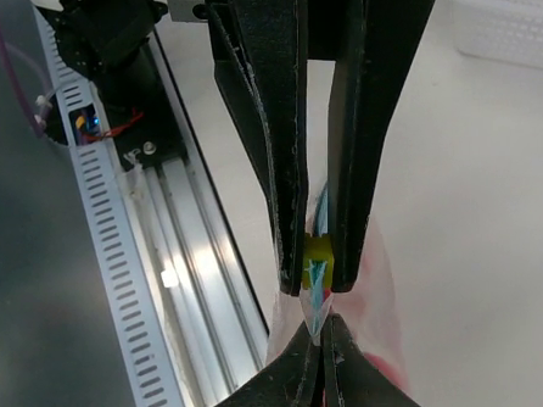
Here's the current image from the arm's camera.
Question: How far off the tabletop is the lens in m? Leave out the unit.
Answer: 0.435

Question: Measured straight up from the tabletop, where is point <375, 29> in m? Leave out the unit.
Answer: 0.360

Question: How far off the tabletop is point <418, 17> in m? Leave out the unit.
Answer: 0.361

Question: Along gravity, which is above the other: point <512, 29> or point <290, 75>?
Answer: point <290, 75>

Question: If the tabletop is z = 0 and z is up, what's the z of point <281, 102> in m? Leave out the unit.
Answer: 0.353

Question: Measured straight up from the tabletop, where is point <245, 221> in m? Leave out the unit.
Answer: 0.000

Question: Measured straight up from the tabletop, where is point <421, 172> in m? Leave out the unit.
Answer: 0.000

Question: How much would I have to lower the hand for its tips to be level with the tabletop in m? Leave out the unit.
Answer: 0.289

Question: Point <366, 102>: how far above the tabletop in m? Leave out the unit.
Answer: 0.350

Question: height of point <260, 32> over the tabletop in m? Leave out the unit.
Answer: 0.363

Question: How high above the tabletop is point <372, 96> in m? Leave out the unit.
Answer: 0.351

